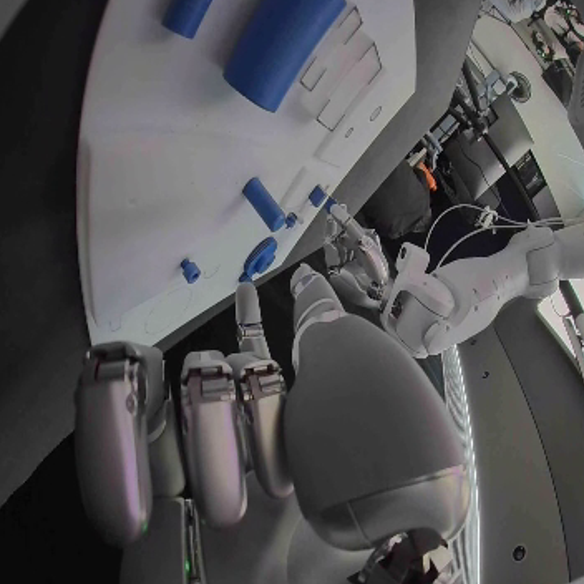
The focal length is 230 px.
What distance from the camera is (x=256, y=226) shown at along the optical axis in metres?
0.25

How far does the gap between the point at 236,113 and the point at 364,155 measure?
13.47 inches

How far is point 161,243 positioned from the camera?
0.13m

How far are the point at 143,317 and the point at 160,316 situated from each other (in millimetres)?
26

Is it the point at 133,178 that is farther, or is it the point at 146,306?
the point at 146,306

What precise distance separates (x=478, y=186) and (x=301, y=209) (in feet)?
5.25

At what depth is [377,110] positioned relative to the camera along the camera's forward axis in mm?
245

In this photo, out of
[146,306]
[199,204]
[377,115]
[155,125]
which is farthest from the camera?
[377,115]

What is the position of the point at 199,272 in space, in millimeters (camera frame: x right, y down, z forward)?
(-73, -13, 170)

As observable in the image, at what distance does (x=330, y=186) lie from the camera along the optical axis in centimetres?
35.3

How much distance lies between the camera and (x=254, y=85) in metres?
0.09

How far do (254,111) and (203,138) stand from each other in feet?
0.13

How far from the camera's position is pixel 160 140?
0.309 ft

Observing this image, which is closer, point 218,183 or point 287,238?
point 218,183

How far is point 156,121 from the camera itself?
89 millimetres

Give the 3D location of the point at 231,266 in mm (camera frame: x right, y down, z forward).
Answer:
(-78, -27, 285)

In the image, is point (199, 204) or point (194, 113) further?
point (199, 204)

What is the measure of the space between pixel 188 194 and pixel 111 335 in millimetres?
124

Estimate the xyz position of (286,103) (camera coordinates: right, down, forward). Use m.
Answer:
(-0.006, -0.114, 0.149)

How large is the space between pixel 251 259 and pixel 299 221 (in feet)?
0.34

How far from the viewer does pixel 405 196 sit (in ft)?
4.62

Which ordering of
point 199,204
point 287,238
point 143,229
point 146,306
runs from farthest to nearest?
point 287,238 → point 146,306 → point 199,204 → point 143,229

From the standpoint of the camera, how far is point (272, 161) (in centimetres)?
18.0
